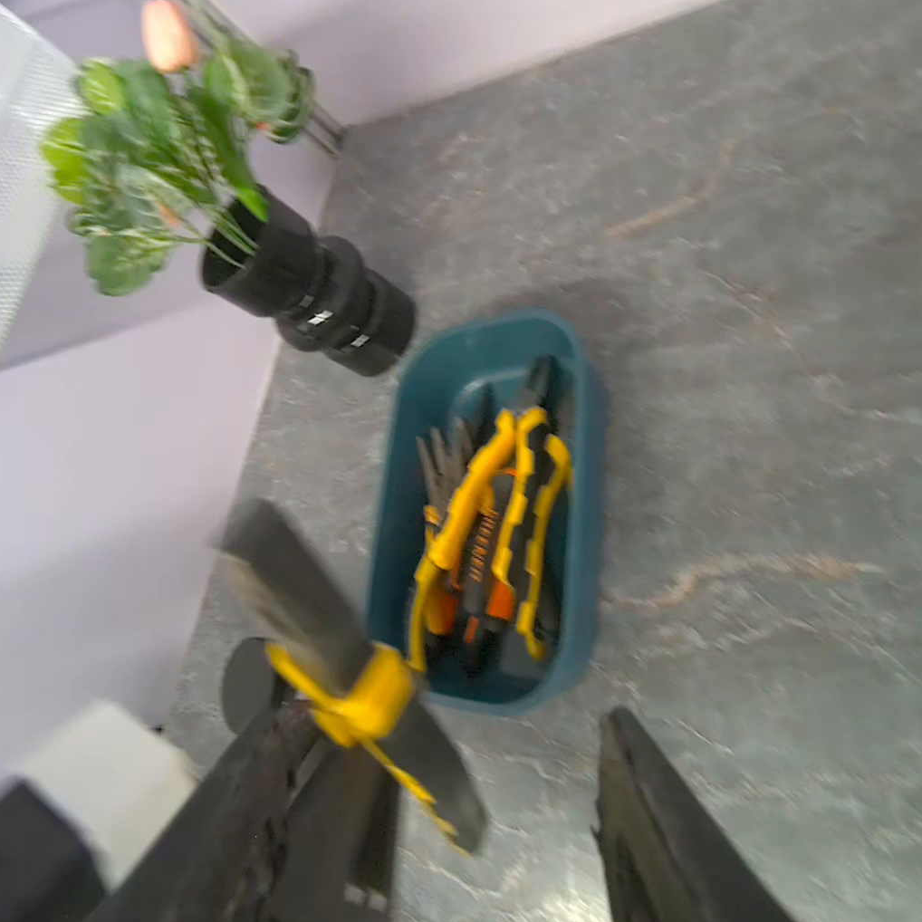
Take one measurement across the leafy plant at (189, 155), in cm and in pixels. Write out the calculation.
Physical size ~ 19.6 cm
Endpoints: (56, 190), (305, 125)
Size in pixels = sqrt((305 - 56)**2 + (190 - 125)**2) = 257 px
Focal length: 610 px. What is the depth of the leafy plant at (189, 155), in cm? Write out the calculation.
Distance = focal length * physical size / size in pixels = 610 * 19.6 / 257 = 46.5 cm
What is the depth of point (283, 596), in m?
0.124
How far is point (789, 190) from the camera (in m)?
0.417
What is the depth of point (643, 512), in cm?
40.5
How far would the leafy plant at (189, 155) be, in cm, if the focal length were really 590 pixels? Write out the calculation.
Distance = focal length * physical size / size in pixels = 590 * 19.6 / 257 = 45.0 cm
